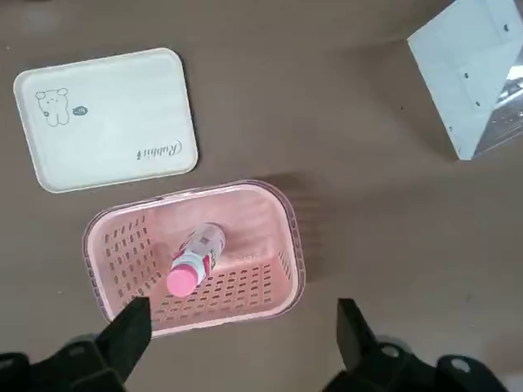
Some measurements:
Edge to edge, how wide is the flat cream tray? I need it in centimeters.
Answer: 31.1 centimeters
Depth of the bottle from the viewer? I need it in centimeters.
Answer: 43.3 centimeters
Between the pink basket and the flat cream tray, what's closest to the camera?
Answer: the pink basket
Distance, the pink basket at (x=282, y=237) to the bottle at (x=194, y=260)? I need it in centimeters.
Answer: 12.6 centimeters
